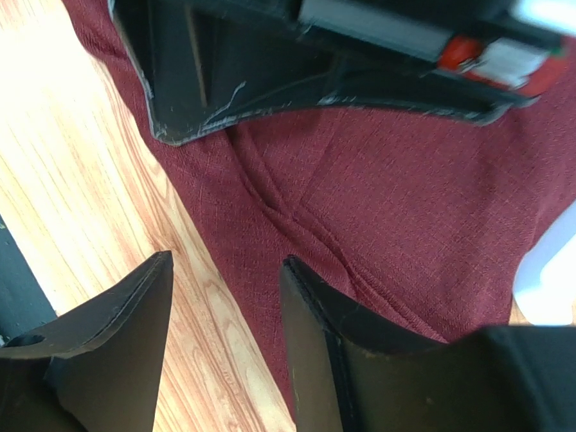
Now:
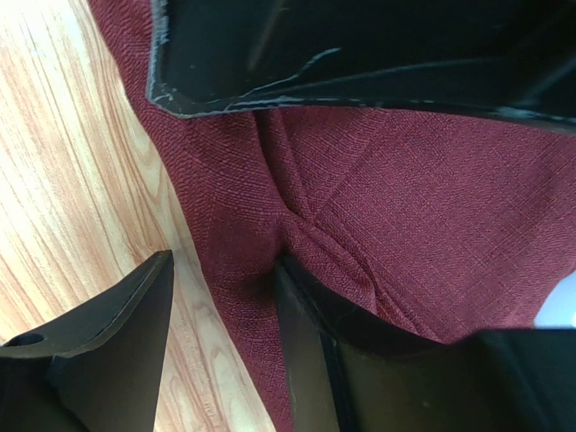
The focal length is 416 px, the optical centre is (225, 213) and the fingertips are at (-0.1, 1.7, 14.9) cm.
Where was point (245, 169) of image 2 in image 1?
[228, 178]
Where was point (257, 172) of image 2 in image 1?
[238, 180]
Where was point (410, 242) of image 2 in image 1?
[379, 232]
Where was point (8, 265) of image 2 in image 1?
[65, 259]
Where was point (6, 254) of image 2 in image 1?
[63, 250]
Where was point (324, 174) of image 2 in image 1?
[293, 179]
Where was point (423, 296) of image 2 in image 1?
[402, 280]
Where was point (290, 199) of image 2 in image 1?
[269, 200]
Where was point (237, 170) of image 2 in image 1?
[222, 179]
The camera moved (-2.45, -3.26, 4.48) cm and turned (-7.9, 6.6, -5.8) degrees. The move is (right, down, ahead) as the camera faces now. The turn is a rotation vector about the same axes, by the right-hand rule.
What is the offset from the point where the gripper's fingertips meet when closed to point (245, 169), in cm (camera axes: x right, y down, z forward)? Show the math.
In image 1: (228, 178)
Lens distortion: small
With the camera's turn undone = (228, 178) rotated by (7.9, -6.6, 5.8) degrees = (186, 117)
Parallax in x = 186 − 245 = -59 px
Pixels from centre = 186 − 225 = -39 px
Depth = (focal length × move right − pixels from centre × move ahead) ÷ parallax = (416 × (-2.45) − (-39) × 4.48) ÷ (-59) = (-1019.2 − (-174.72)) ÷ (-59) = -844.48 ÷ (-59) = 14.3 cm
Right of the camera = (x − centre x) × depth ÷ focal length = (245 − 225) × 14.3 ÷ 416 = 0.7 cm
Down from the camera = (y − centre y) × depth ÷ focal length = (169 − 213) × 14.3 ÷ 416 = -1.5 cm
Offset = (right, down, depth) − fingertips = (0.7, -1.5, 14.3) − (-0.1, 1.7, 14.9) = (0.8, -3.2, -0.6) cm
Would the fingertips close on that exact spot? no
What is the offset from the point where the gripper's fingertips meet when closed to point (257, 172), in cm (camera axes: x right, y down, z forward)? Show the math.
In image 1: (238, 180)
Lens distortion: small
With the camera's turn undone = (238, 180) rotated by (7.9, -6.6, 5.8) degrees = (196, 120)
Parallax in x = 196 − 257 = -61 px
Pixels from centre = 196 − 225 = -29 px
Depth = (focal length × move right − pixels from centre × move ahead) ÷ parallax = (416 × (-2.45) − (-29) × 4.48) ÷ (-61) = (-1019.2 − (-129.92)) ÷ (-61) = -889.28 ÷ (-61) = 14.6 cm
Right of the camera = (x − centre x) × depth ÷ focal length = (257 − 225) × 14.6 ÷ 416 = 1.1 cm
Down from the camera = (y − centre y) × depth ÷ focal length = (172 − 213) × 14.6 ÷ 416 = -1.4 cm
Offset = (right, down, depth) − fingertips = (1.1, -1.4, 14.6) − (-0.1, 1.7, 14.9) = (1.2, -3.1, -0.3) cm
Would the fingertips close on that exact spot? no
